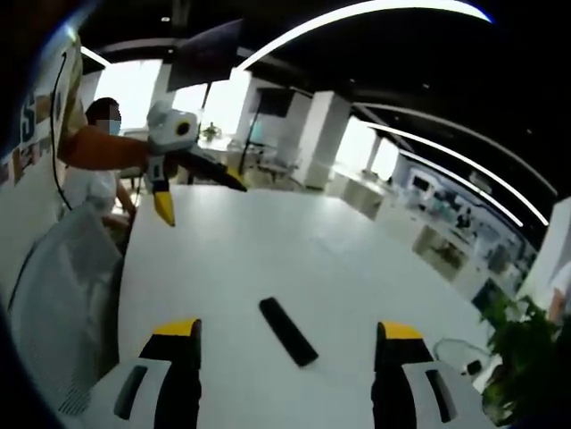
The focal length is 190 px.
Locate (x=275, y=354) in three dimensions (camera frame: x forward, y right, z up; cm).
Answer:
(25.9, -1.8, -20.5)

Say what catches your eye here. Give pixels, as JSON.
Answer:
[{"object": "plant", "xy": [522, 357]}, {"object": "chair", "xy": [53, 295]}]

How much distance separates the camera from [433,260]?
2812 millimetres

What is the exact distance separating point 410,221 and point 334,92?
302.3 cm

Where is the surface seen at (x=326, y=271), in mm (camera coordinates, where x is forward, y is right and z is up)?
(509, 114, -119)

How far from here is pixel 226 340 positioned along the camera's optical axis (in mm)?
255

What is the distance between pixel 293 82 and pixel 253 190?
405.4 cm

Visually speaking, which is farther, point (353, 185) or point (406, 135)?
point (406, 135)

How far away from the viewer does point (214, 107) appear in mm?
3028

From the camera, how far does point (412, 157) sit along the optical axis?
4464 mm

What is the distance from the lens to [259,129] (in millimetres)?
1806

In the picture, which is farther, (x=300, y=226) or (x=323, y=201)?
(x=323, y=201)

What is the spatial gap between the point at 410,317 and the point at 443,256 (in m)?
4.190

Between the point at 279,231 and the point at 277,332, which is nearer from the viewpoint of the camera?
the point at 277,332

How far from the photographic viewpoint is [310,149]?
3.813m

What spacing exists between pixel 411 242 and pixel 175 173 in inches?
107.76

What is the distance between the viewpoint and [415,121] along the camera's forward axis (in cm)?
317.9

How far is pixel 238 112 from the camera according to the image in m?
3.297
